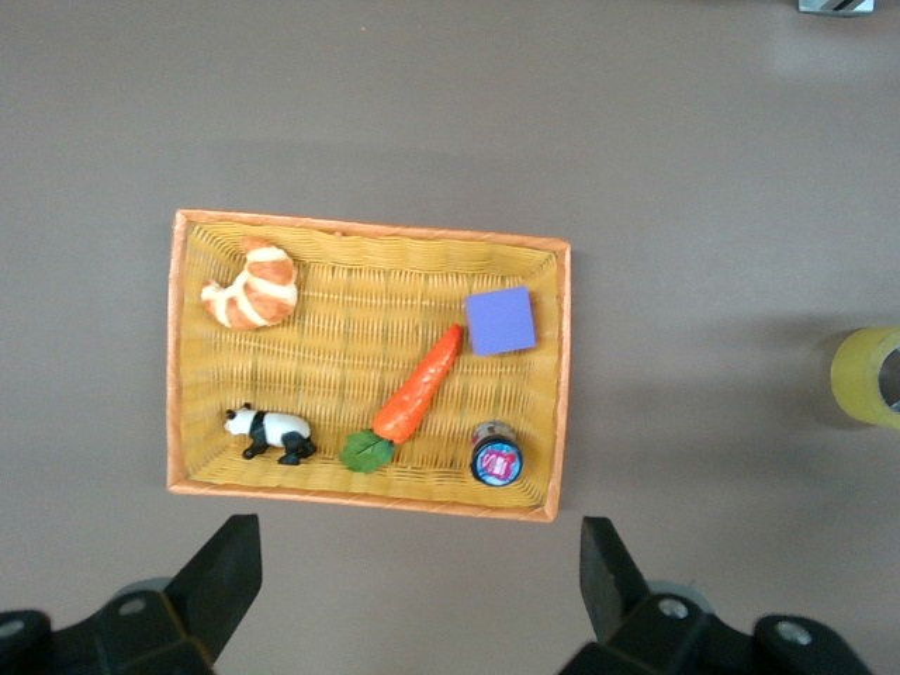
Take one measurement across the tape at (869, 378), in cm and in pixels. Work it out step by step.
Physical size ≈ 10.2 cm
Opposite edges: (864, 328), (864, 422)
Size in pixels = 422 − 328 = 94 px
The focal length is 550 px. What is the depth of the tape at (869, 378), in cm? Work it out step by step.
Distance from the camera = focal length × physical size ÷ size in pixels = 550 × 10.2 ÷ 94 = 59.7 cm
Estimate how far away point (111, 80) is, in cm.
59.1
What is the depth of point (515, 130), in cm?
59.7
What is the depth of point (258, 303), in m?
0.548
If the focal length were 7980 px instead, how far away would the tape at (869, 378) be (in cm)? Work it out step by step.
Distance from the camera = focal length × physical size ÷ size in pixels = 7980 × 10.2 ÷ 94 = 865.9 cm
